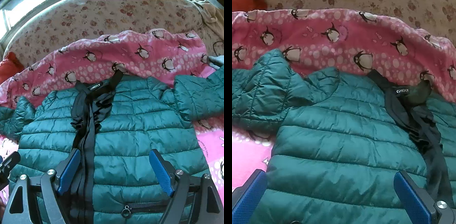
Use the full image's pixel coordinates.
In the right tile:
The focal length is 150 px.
Which is closer to where the photo was taken from, the surface at (351, 180) or the surface at (342, 142)?
The surface at (351, 180)
What's the spatial distance between the dark green quilted puffer jacket at (344, 147) and the surface at (342, 142) in centimeters?
0.8 cm
Please tell me the depth of the surface at (270, 12) as seen from the camera. (in centimeters)
27.6 cm
